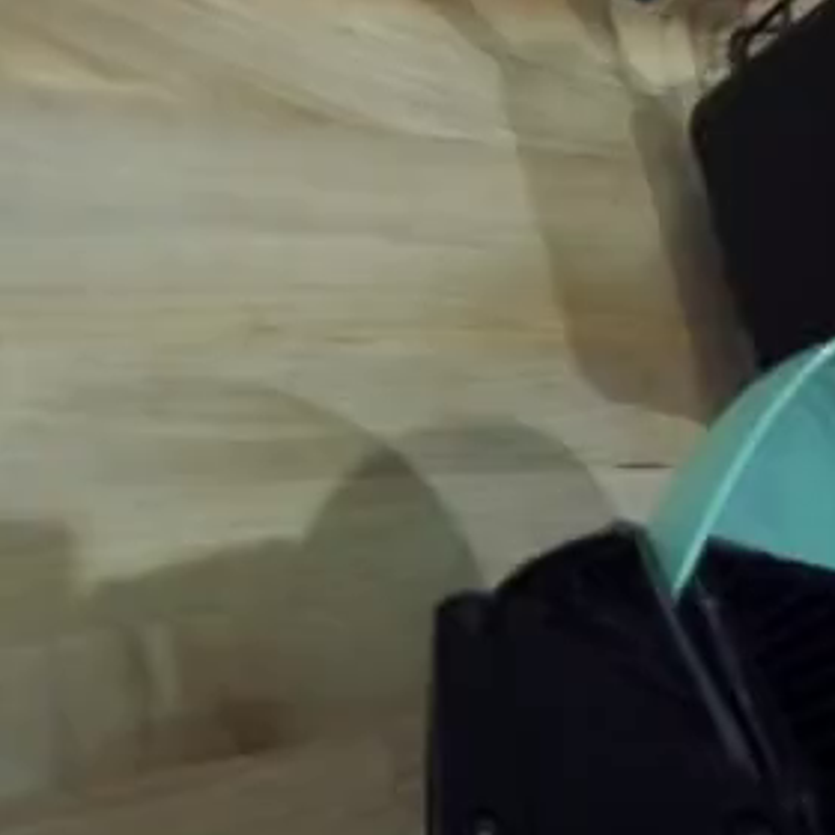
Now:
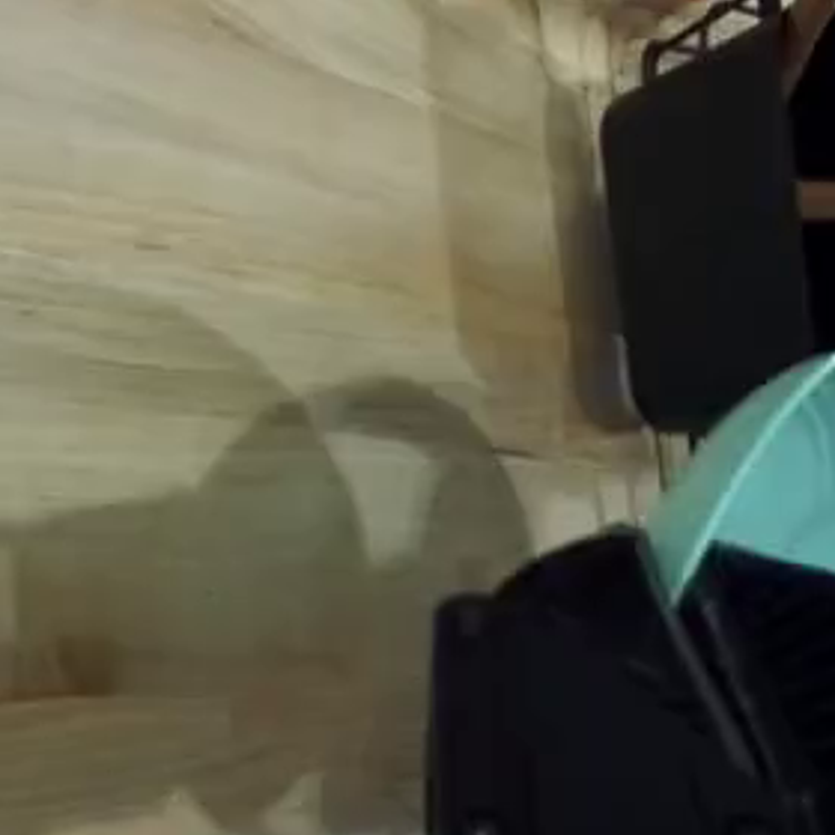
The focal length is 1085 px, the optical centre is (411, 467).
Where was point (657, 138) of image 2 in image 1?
[746, 130]
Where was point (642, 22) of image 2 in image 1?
[728, 9]
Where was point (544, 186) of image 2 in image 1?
[643, 197]
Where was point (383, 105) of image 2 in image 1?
[465, 152]
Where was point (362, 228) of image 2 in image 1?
[460, 273]
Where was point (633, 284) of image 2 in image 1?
[744, 280]
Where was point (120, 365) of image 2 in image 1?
[245, 442]
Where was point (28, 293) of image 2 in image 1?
[153, 391]
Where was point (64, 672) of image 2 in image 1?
[229, 733]
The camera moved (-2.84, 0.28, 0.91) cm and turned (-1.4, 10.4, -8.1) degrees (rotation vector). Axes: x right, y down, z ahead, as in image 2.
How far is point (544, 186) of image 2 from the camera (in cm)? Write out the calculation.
Match in image 1: (643, 197)
Lens distortion: small
With the camera's turn undone = (643, 197) rotated by (1.4, -10.4, 8.1) degrees = (481, 197)
Disparity in x = 481 - 544 = -63 px
Pixels from centre = 481 - 411 = 70 px
Depth = (focal length × move right - pixels from centre × move ahead) / disparity = (1085 × (-2.84) - 70 × 0.91) / (-63) = (-3081.4 - 63.7) / (-63) = -3145.1 / (-63) = 49.9 cm
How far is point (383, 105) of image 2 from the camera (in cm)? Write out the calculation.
Match in image 1: (465, 152)
Lens distortion: small
With the camera's turn undone = (465, 152) rotated by (1.4, -10.4, 8.1) degrees = (314, 119)
Disparity in x = 314 - 383 = -69 px
Pixels from centre = 314 - 411 = -97 px
Depth = (focal length × move right - pixels from centre × move ahead) / disparity = (1085 × (-2.84) - (-97) × 0.91) / (-69) = (-3081.4 - (-88.27)) / (-69) = -2993.13 / (-69) = 43.4 cm
